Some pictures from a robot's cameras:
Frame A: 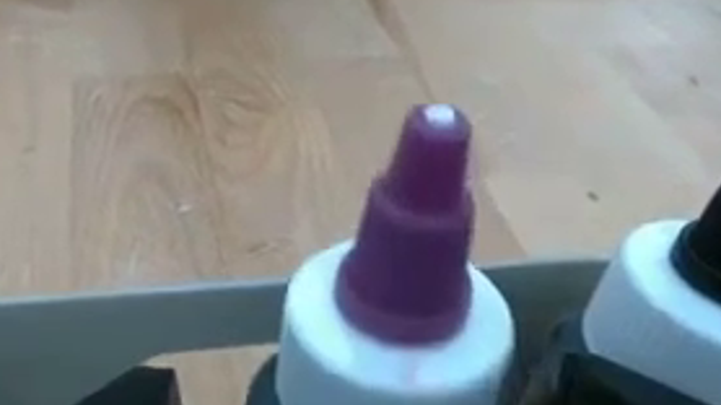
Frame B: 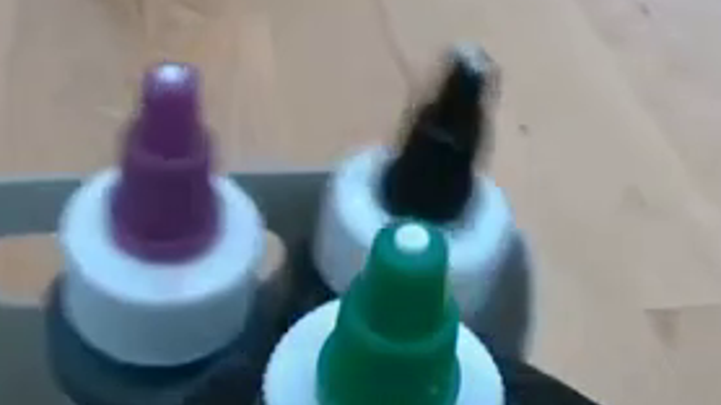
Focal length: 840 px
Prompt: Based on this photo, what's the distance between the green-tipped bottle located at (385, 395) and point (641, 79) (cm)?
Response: 29.7

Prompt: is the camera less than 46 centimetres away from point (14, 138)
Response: Yes.

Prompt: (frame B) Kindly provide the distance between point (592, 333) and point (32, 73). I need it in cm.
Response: 19.9

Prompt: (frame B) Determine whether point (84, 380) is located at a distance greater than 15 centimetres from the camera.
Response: No.

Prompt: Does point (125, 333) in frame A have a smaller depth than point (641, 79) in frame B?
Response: Yes.

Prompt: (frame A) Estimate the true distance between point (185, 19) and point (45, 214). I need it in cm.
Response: 15.2

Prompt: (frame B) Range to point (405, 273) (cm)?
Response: 7.4

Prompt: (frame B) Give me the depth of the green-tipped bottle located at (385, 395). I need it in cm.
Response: 8.1

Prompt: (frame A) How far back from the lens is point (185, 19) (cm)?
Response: 38.3

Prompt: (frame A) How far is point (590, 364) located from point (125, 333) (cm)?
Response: 7.5

